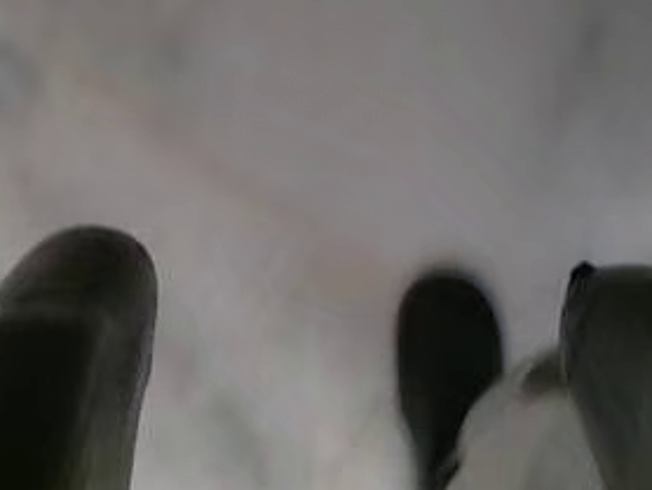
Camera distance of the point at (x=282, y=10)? About 24.1 inches
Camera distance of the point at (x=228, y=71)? About 24.2 inches
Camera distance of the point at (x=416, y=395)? About 24.2 inches
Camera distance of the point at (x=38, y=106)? About 24.2 inches
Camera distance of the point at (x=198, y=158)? About 24.4 inches
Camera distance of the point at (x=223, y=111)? About 24.3 inches
